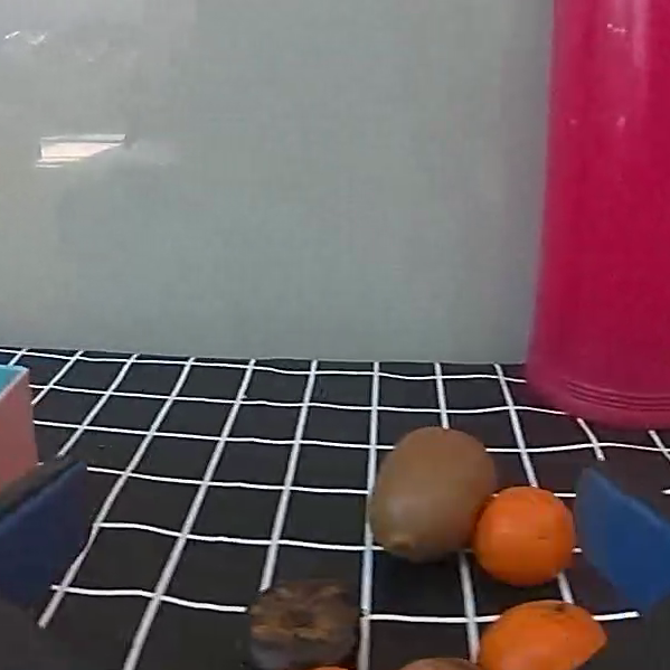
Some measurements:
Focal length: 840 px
gripper opening for the kiwi at (434,483) (centimeters)	4.3
viewer distance to the kiwi at (434,483) (centimeters)	31.1
the kiwi at (434,483)–the black grid-pattern cloth at (235,473) distance (centimeters)	11.6
